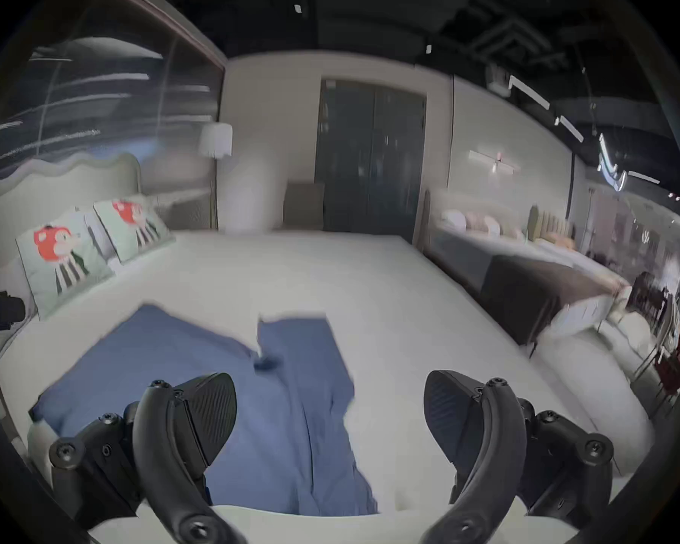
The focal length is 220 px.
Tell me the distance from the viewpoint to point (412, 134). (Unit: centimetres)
246.1 centimetres
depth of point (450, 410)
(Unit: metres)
0.078 metres
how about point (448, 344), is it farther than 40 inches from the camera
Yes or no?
no
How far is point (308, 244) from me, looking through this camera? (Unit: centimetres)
110.7 centimetres
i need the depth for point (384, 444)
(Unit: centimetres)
23.3 centimetres
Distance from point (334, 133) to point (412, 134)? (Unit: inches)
42.2 inches
